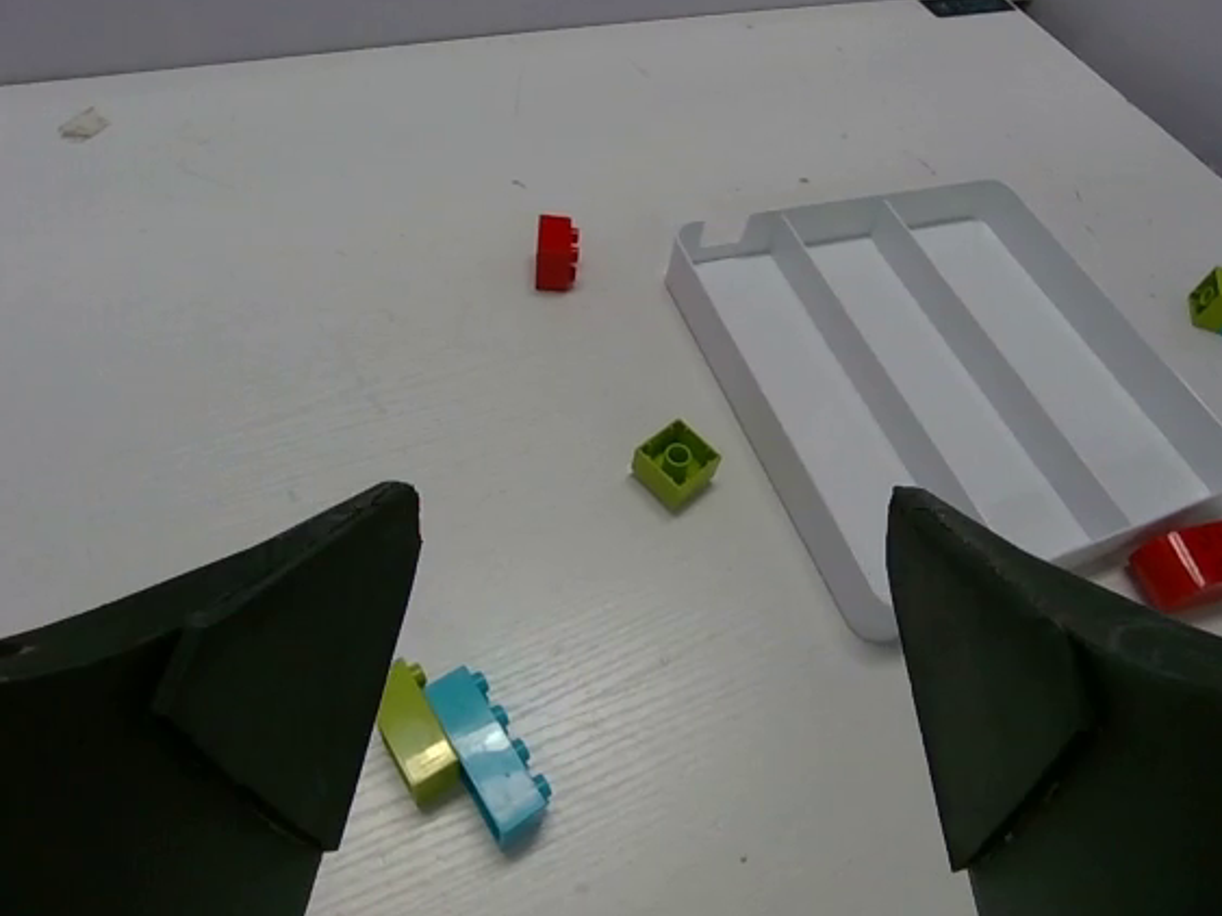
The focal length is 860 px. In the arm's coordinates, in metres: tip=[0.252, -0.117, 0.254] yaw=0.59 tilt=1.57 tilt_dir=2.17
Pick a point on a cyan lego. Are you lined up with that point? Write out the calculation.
Cyan lego: pixel (508, 793)
Spot straight below the gripper: (547, 836)
Error right in the picture ≈ -0.016 m
Error up in the picture ≈ 0.008 m
Picture right, in the arm's axes = (cos(yaw), sin(yaw)) = (cos(0.59), sin(0.59)) = (0.831, 0.556)
Picture up, in the arm's axes = (-sin(yaw), cos(yaw)) = (-0.556, 0.831)
Move = error right · picture right + error up · picture up = -0.016 · (0.831, 0.556) + 0.008 · (-0.556, 0.831) = (-0.018, -0.002) m
Goal = tip + move = (0.252, -0.117) + (-0.018, -0.002) = (0.234, -0.119) m
Length of the move = √((-0.018)² + (-0.002)²) = 0.018 m
Lined up (within 0.02 m)? 0.018 < 0.02, so yes
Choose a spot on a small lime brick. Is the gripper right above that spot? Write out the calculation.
Small lime brick: pixel (678, 465)
Spot straight below the gripper: (547, 836)
Error right in the picture ≈ 0.046 m
Error up in the picture ≈ 0.168 m
Picture right, in the arm's axes = (cos(yaw), sin(yaw)) = (cos(0.59), sin(0.59)) = (0.831, 0.556)
Picture up, in the arm's axes = (-sin(yaw), cos(yaw)) = (-0.556, 0.831)
Move = error right · picture right + error up · picture up = 0.046 · (0.831, 0.556) + 0.168 · (-0.556, 0.831) = (-0.055, 0.165) m
Goal = tip + move = (0.252, -0.117) + (-0.055, 0.165) = (0.197, 0.048) m
Length of the move = √((-0.055)² + 0.165²) = 0.174 m
Lined up (within 0.02 m)? 0.174 ≥ 0.02, so no
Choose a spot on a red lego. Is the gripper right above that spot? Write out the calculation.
Red lego: pixel (1194, 565)
Spot straight below the gripper: (547, 836)
Error right in the picture ≈ 0.312 m
Error up in the picture ≈ 0.133 m
Picture right, in the arm's axes = (cos(yaw), sin(yaw)) = (cos(0.59), sin(0.59)) = (0.831, 0.556)
Picture up, in the arm's axes = (-sin(yaw), cos(yaw)) = (-0.556, 0.831)
Move = error right · picture right + error up · picture up = 0.312 · (0.831, 0.556) + 0.133 · (-0.556, 0.831) = (0.185, 0.284) m
Goal = tip + move = (0.252, -0.117) + (0.185, 0.284) = (0.437, 0.167) m
Length of the move = √(0.185² + 0.284²) = 0.339 m
Lined up (within 0.02 m)? 0.339 ≥ 0.02, so no
